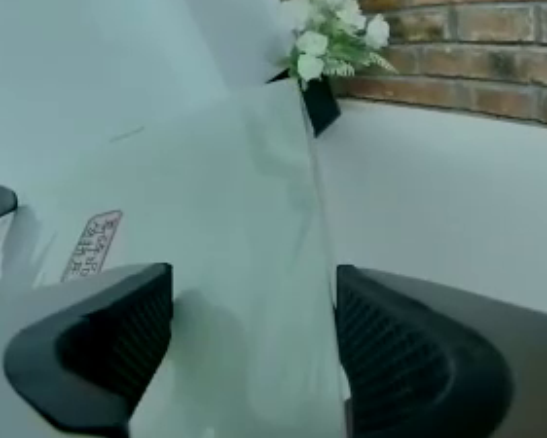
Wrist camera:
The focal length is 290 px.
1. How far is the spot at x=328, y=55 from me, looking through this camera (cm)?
38.1 centimetres.
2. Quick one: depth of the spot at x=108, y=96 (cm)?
55.7 centimetres.
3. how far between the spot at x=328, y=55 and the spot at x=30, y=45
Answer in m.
0.598 metres.
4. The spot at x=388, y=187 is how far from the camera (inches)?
16.5 inches.
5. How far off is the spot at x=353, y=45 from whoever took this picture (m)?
0.393 metres.
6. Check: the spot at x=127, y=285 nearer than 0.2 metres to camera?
Yes.
